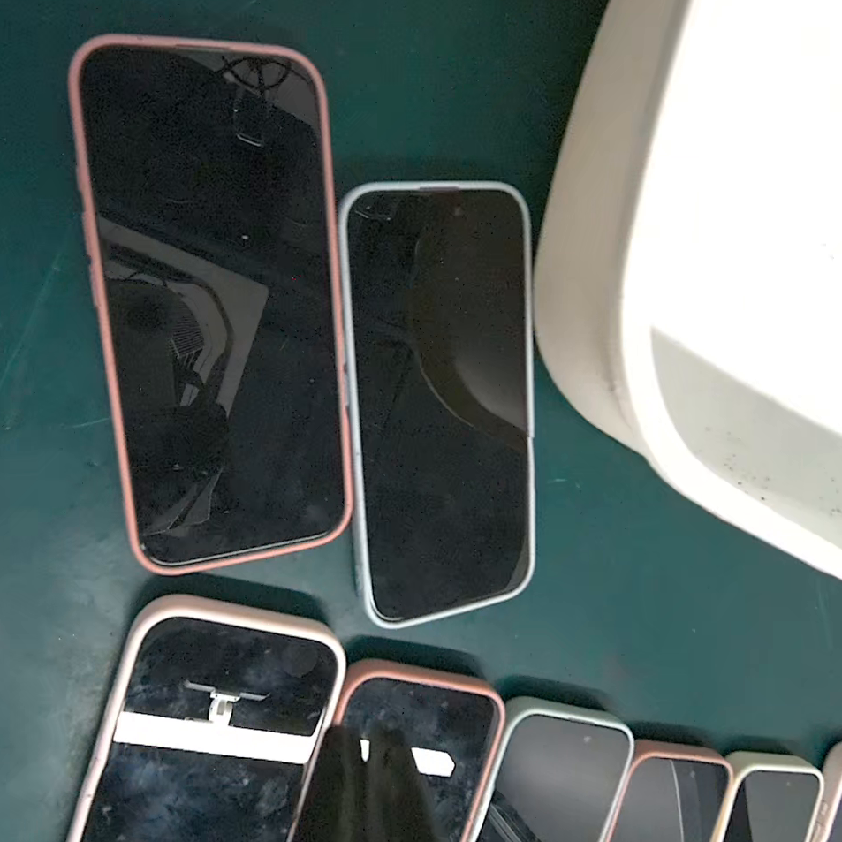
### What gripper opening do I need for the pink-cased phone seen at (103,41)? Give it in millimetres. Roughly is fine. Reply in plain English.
76 mm wide.

